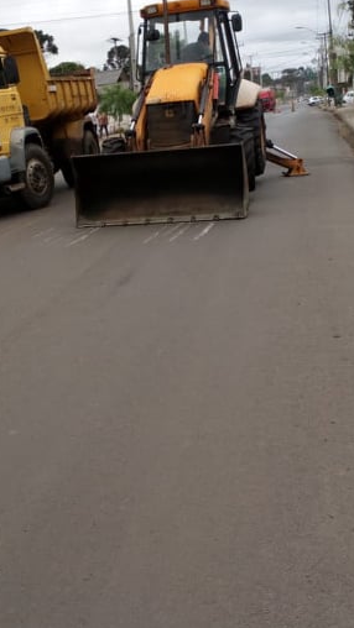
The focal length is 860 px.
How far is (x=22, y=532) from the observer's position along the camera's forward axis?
3.55 metres

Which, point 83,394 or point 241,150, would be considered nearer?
point 83,394

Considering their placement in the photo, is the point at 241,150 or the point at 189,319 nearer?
the point at 189,319

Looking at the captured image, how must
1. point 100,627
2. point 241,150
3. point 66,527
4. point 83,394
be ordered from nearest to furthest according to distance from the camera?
point 100,627 → point 66,527 → point 83,394 → point 241,150

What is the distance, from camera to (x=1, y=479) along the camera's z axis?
13.3 ft

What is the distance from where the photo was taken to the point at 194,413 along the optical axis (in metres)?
4.69

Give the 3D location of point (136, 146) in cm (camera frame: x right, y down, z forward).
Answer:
(-58, -240, 1226)

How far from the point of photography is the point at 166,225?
11184mm

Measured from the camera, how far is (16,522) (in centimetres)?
364

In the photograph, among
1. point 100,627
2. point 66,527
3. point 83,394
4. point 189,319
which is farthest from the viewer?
point 189,319

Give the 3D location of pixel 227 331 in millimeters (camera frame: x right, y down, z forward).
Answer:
(355, 127, 6155)

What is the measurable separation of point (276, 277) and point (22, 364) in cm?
285

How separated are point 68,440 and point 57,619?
153 cm

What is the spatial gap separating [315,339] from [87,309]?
212cm

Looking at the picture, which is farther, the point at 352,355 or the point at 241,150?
the point at 241,150

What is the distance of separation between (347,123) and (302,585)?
3276 centimetres

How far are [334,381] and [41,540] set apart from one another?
2205 mm

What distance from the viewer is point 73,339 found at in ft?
20.5

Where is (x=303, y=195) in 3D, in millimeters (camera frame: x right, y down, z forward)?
(1915, -1791, 13125)

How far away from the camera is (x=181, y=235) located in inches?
408

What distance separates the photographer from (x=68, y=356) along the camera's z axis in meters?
5.83

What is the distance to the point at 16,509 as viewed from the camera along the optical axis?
12.3 ft

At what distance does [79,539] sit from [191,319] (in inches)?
128
